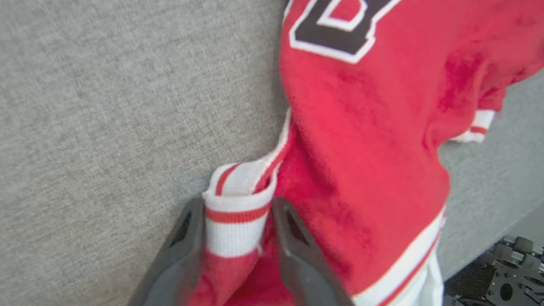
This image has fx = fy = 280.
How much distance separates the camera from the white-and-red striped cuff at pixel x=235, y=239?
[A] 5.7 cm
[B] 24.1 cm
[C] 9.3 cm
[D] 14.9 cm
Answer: C
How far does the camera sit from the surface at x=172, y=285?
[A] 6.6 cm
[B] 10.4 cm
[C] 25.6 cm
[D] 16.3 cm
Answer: A
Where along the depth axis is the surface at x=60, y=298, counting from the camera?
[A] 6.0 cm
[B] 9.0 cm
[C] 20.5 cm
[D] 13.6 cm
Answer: B
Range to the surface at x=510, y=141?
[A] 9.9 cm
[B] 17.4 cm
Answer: B
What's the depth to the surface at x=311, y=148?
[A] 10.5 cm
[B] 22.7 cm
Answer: A
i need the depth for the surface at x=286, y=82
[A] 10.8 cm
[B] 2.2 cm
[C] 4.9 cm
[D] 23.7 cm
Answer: A
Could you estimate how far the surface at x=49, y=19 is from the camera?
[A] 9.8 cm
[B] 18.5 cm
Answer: A
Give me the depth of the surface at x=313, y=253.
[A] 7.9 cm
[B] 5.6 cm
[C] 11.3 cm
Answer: A
